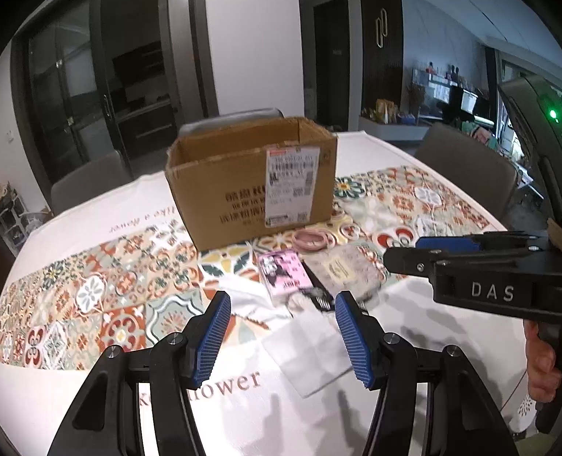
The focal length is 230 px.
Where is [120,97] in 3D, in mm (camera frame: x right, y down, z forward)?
(-2466, -2061, 2365)

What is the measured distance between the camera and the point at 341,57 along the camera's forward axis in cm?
223.5

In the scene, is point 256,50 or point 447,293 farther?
point 256,50

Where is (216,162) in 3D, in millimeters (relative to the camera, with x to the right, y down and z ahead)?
(-76, -79, 253)

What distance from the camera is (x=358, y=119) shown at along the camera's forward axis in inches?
95.39

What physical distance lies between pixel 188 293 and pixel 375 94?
9.422ft

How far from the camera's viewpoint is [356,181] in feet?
1.58

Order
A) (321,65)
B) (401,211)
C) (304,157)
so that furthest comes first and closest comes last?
1. (321,65)
2. (401,211)
3. (304,157)

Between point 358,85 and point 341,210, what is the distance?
2.56 meters

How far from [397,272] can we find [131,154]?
363.5cm

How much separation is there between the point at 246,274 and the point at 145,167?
2838 mm

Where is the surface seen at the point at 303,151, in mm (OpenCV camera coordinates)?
(28, -99, 279)

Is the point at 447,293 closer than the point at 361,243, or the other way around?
the point at 447,293

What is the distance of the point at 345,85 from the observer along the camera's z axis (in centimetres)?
243.3

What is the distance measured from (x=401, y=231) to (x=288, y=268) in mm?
217

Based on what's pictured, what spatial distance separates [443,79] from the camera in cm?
210.6

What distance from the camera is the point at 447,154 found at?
1.692 ft

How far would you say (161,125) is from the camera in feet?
8.71

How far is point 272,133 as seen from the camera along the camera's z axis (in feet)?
1.28

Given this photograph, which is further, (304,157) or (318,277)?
(304,157)

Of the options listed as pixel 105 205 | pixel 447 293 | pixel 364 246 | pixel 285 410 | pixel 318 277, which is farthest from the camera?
pixel 105 205

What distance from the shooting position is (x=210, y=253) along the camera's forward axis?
0.34 metres

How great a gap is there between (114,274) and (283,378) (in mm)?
331
